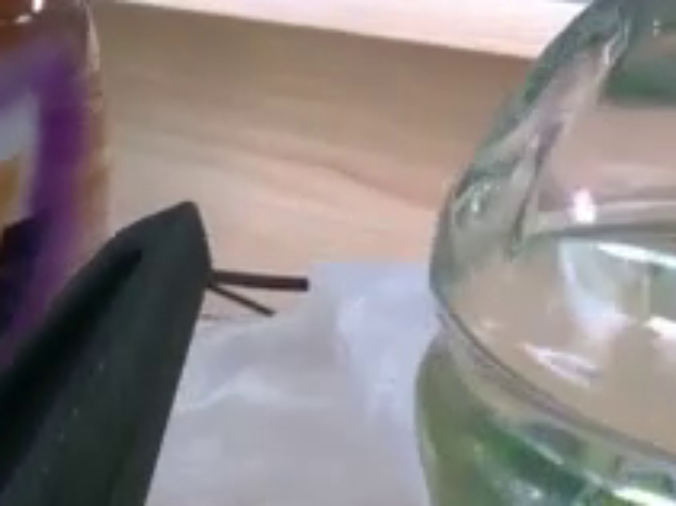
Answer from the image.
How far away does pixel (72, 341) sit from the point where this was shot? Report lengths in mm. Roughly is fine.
104 millimetres
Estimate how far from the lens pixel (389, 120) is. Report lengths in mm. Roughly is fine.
454 millimetres
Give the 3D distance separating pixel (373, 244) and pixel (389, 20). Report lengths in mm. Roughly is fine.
165 millimetres
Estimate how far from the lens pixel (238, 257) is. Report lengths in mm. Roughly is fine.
524 millimetres
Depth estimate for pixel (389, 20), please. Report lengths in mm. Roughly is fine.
329 millimetres
